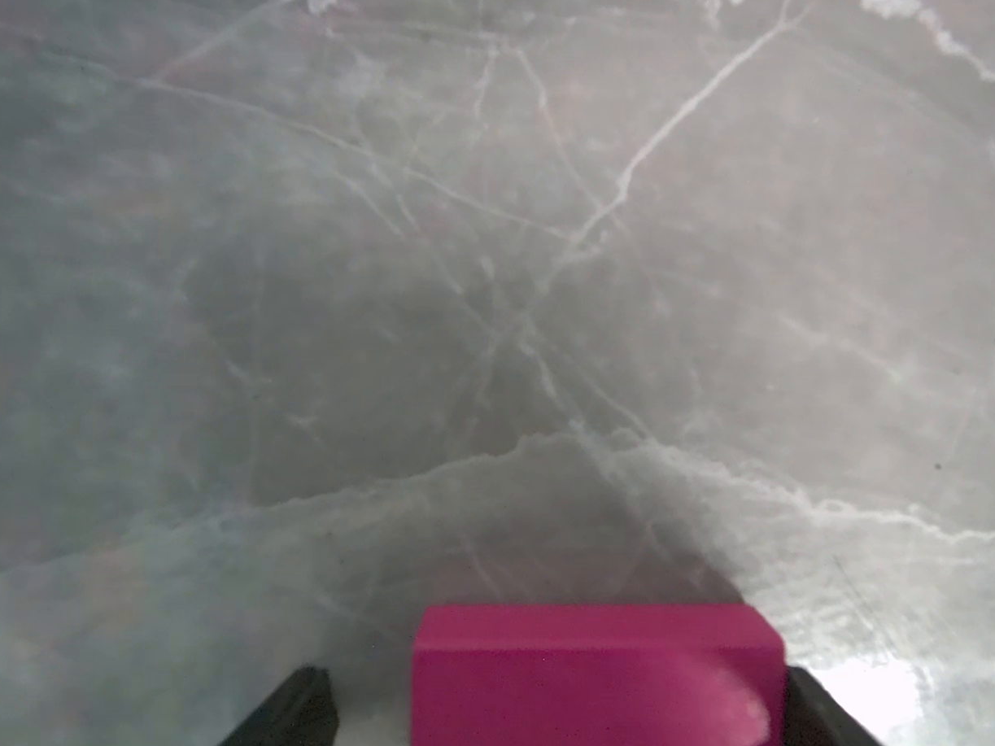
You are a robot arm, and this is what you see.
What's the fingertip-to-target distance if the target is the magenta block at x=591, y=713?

About 1.3 cm.

